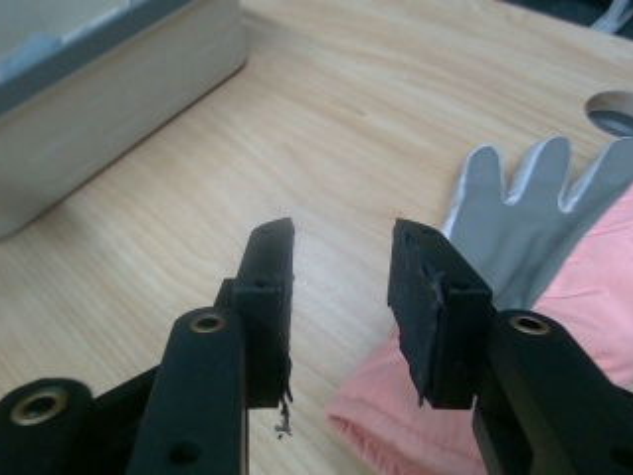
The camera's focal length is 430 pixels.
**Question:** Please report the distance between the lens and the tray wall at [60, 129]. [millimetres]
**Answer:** 247

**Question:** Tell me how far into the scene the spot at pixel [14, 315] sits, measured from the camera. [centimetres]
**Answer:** 23.3

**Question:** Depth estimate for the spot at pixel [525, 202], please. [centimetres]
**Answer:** 22.1

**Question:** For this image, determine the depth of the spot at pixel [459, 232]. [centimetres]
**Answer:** 21.2

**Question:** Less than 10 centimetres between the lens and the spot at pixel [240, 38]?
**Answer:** no

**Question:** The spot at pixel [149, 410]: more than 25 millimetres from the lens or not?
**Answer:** yes

